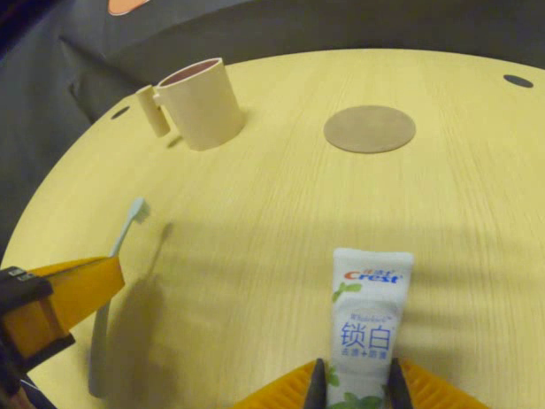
In this photo, does the cup at (197,104) lie less than 11cm from the point the shot was taken from?

no

what's the real distance the coaster at (371,129) to the cup at (197,104)
In cm, please.

16.7cm

Figure out the depth difference between the coaster at (371,129) and the closer toothbrush at (134,213)
In cm, please.

4.0cm

